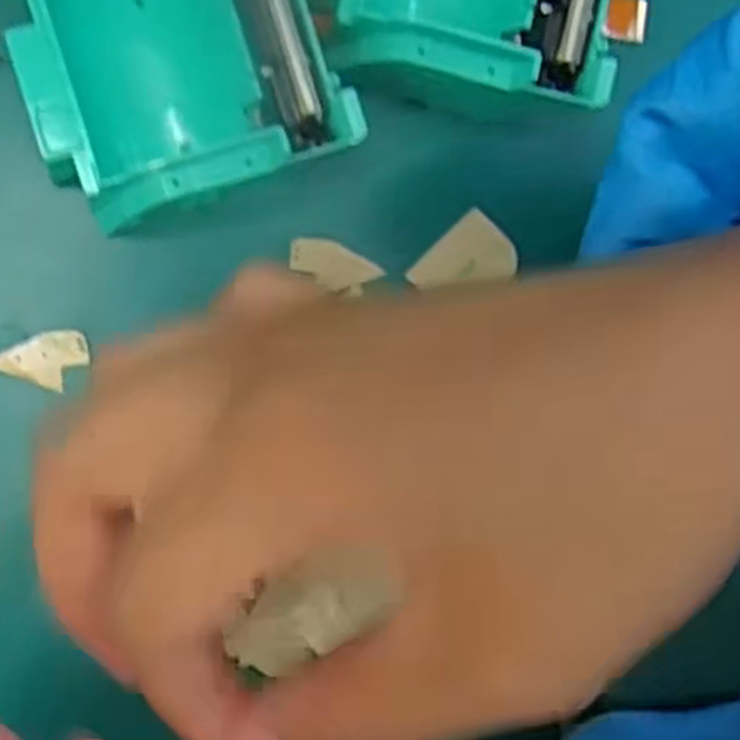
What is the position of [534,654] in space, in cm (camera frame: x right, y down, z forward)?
(2.4, 4.1, 15.2)

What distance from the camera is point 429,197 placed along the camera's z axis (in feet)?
1.002

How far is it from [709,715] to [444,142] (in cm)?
18.0

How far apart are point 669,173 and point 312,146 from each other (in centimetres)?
9.6

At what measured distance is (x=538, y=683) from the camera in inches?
6.03

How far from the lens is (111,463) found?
17.5 centimetres

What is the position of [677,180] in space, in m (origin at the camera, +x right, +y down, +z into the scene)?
(0.057, -0.035, 0.195)

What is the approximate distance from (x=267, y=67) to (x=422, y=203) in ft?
0.217

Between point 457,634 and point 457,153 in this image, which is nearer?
point 457,634

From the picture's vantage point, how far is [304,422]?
6.01 inches

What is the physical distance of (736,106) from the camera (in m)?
0.174

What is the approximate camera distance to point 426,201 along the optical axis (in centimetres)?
30.6

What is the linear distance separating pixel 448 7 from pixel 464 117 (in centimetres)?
3.1

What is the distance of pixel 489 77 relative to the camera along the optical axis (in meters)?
0.270

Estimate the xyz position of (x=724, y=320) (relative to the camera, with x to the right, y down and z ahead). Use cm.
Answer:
(5.0, -0.7, 14.9)

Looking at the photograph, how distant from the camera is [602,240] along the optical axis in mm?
208

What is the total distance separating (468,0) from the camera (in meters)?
0.285

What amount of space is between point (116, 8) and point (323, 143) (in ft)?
0.240

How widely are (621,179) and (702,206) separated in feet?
0.052
